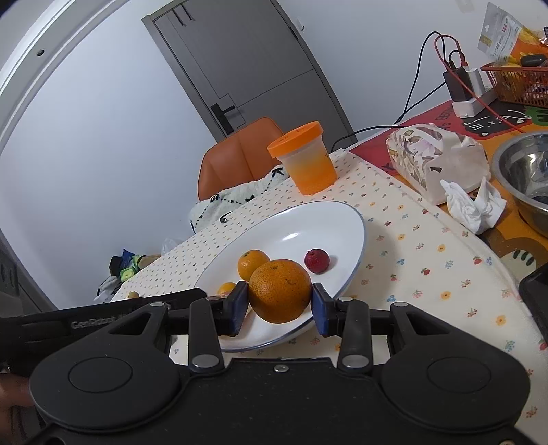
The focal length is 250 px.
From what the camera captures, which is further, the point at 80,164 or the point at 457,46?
the point at 80,164

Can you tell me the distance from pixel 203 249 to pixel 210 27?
1.68 m

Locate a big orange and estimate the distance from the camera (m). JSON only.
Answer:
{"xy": [279, 291], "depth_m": 0.124}

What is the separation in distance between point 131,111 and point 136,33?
63.3 centimetres

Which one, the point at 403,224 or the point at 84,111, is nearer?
the point at 403,224

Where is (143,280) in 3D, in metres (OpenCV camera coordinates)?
(-0.344, 0.134, 0.562)

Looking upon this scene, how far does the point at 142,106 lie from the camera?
4.876ft

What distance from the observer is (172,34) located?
129.5cm

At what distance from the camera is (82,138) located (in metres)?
1.47

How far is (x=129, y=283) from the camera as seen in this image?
61.4 centimetres

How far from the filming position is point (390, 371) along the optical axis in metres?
0.05

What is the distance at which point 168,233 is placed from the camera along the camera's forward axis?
73.78 inches

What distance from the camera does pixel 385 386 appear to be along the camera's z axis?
0.150ft

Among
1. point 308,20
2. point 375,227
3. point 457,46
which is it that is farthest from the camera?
point 308,20

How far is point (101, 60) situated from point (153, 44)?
0.46 m

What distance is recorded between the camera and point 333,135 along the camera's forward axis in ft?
5.74

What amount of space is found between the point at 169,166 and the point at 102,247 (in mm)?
980

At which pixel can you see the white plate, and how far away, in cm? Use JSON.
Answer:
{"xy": [308, 219], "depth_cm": 30.9}

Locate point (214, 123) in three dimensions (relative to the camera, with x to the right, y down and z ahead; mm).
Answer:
(-460, -706, 1609)
